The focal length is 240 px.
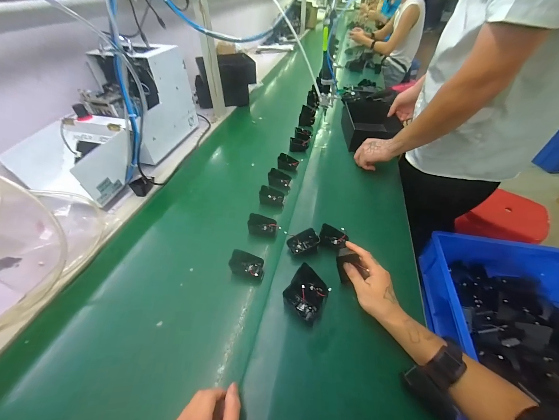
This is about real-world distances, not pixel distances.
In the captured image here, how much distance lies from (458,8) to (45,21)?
0.967 metres

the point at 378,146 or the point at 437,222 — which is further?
the point at 437,222

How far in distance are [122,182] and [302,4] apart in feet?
8.008

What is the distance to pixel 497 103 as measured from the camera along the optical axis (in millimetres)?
492

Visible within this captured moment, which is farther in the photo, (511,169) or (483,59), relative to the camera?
(511,169)

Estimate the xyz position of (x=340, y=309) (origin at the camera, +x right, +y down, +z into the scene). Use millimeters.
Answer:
(116, 191, 454)

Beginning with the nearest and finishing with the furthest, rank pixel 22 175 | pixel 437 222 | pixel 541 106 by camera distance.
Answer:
pixel 541 106
pixel 22 175
pixel 437 222

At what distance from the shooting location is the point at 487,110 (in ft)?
1.680

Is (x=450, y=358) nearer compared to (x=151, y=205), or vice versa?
(x=450, y=358)

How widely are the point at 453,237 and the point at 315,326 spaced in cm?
57.6

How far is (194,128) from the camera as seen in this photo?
900 mm

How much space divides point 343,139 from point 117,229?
2.564 ft

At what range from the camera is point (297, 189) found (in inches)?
27.65

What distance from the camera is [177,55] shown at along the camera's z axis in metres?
0.756

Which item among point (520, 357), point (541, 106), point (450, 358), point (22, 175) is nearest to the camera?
point (450, 358)

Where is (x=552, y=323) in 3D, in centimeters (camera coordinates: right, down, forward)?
(69.2, 28.6, 59.9)

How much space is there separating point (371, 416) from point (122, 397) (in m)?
0.409

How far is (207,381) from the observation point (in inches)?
18.73

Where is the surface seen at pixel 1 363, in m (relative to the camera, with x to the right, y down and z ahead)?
(-0.449, 0.247, 0.381)

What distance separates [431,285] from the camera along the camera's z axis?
0.741 m

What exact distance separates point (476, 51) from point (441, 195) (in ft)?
1.366

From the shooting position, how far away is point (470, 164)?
0.577 metres

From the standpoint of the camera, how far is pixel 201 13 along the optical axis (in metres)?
0.772
